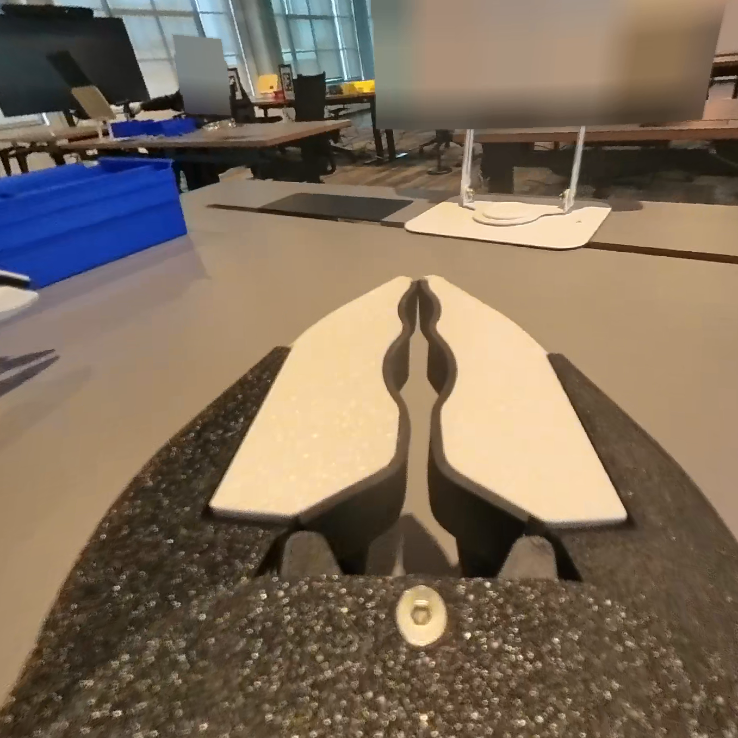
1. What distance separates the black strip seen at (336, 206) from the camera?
0.671 m
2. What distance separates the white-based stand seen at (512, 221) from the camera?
0.485 m
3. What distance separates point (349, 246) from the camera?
0.519 m
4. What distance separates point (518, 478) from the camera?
0.068 m
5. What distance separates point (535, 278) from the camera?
0.379 m
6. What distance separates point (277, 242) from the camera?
0.562 m
